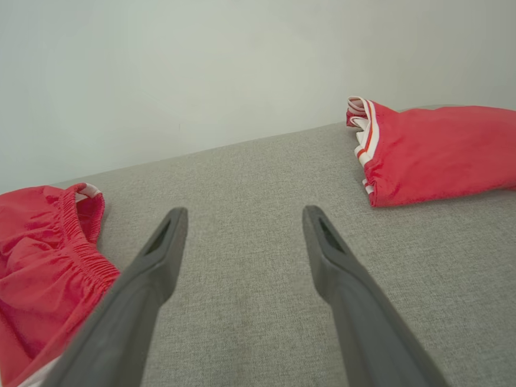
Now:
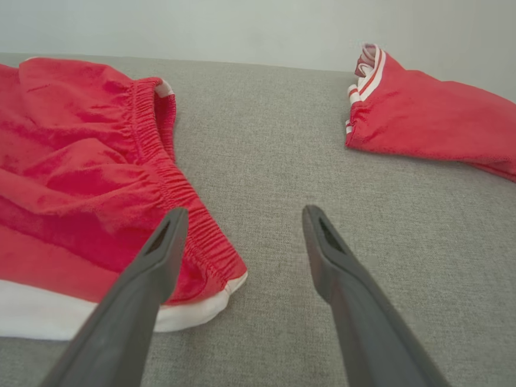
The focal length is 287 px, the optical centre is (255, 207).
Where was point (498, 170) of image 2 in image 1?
out of view
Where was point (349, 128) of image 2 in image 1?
[369, 188]
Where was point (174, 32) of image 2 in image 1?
[165, 129]
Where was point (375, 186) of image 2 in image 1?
[420, 243]
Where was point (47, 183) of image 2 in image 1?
hidden
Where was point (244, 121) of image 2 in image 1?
[264, 207]
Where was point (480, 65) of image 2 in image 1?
[455, 74]
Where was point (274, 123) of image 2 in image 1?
[293, 201]
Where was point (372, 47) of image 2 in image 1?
[357, 99]
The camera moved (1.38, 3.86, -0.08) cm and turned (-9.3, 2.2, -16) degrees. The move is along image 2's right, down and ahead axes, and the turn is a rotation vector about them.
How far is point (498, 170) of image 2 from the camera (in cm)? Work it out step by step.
In image 1: out of view, so can't triangulate
Estimated depth: about 23.2 cm
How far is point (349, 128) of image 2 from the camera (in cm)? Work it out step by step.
In image 1: (369, 188)
Lens distortion: small
Corrected for the turn = (369, 188) rotated by (9.3, -2.2, 16) degrees = (365, 173)
Shift in y = 173 - 128 = 45 px
Pixels from centre = 173 - 207 = -34 px
Depth = (focal length * move down - pixels from centre * move ahead) / shift = (287 * 3.86 - (-34) * (-0.08)) / 45 = (1107.82 - 2.72) / 45 = 1105.1 / 45 = 24.6 cm
